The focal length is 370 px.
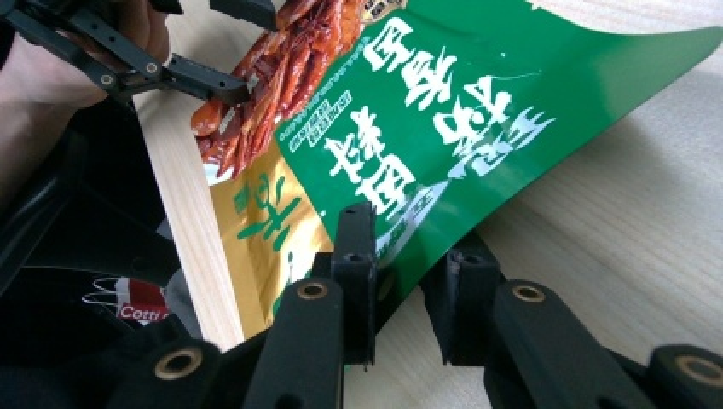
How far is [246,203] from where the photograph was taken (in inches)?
7.31

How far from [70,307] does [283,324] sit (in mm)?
1286

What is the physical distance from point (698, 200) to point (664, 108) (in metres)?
0.03

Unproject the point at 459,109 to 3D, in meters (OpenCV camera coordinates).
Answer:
(0.032, -0.031, 0.122)

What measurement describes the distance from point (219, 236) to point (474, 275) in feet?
0.55

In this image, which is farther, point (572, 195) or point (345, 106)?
point (345, 106)

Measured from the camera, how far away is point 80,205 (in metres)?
0.36

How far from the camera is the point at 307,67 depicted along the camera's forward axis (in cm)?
17.9

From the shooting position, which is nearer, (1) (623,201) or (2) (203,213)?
(1) (623,201)

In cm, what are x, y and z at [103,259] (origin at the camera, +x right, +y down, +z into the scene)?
(-28.5, 6.2, 40.7)

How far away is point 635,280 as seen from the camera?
0.09 meters

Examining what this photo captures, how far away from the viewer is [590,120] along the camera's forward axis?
92mm

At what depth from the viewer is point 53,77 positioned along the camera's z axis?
0.25 metres

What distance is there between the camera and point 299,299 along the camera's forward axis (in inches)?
2.63

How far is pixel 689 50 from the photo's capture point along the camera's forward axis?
87 millimetres

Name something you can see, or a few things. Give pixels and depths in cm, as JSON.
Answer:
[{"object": "pouch", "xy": [444, 111], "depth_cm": 12.5}]

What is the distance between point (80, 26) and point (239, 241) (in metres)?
0.14

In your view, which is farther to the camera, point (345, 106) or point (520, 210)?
point (345, 106)
